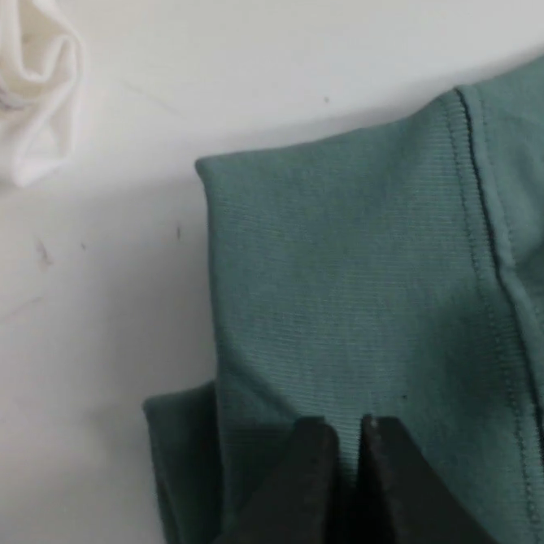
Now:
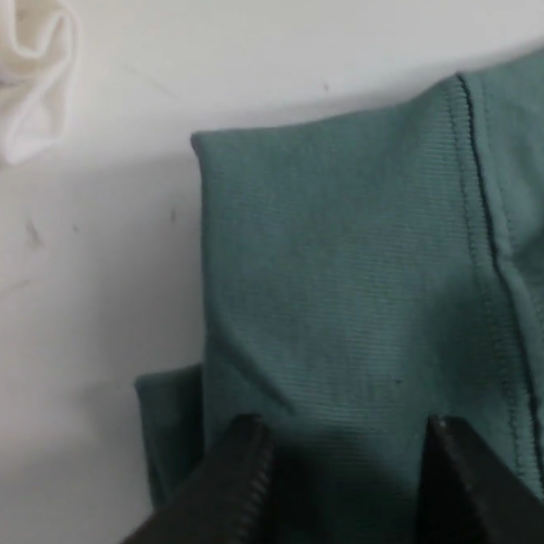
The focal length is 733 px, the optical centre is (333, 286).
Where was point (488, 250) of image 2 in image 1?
[490, 262]
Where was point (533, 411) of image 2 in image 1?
[539, 420]
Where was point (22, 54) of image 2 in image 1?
[28, 78]
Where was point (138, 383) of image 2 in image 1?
[147, 405]
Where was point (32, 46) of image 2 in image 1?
[38, 70]
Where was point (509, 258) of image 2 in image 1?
[511, 269]
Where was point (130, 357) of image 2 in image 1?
[140, 373]
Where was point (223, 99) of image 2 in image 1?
[226, 116]
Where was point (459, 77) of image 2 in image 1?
[457, 92]
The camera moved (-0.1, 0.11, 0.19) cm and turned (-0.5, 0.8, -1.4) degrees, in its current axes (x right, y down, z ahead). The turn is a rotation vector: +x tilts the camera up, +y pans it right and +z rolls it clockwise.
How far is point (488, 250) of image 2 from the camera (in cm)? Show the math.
In image 1: (490, 262)
Lens distortion: small
With the camera's turn undone = (490, 262) rotated by (0.5, -0.8, 1.4) degrees = (480, 259)
Disparity in y = 259 - 250 = 9 px, too small to triangulate
Depth ~ 13.6 cm
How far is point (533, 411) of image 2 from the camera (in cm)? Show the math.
In image 1: (539, 420)
Lens distortion: small
With the camera's turn undone = (539, 420) rotated by (0.5, -0.8, 1.4) degrees = (524, 418)
Disparity in x = 524 - 533 = -9 px, too small to triangulate
Depth ~ 12.7 cm
